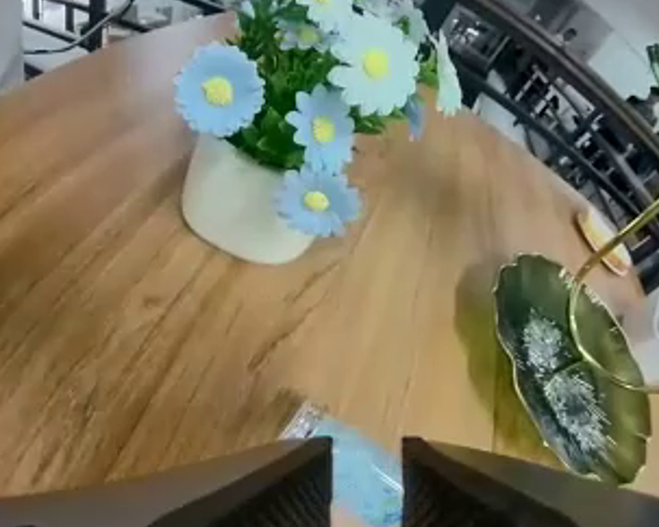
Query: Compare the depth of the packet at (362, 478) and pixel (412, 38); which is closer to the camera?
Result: That's the packet at (362, 478).
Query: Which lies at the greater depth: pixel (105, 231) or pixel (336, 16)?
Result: Probably pixel (105, 231).
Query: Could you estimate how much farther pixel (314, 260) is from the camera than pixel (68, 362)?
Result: Approximately 10.4 cm.
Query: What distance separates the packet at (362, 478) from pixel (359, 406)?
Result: My estimate is 5.6 cm.
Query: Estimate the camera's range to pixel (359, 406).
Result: That's 20.0 cm.
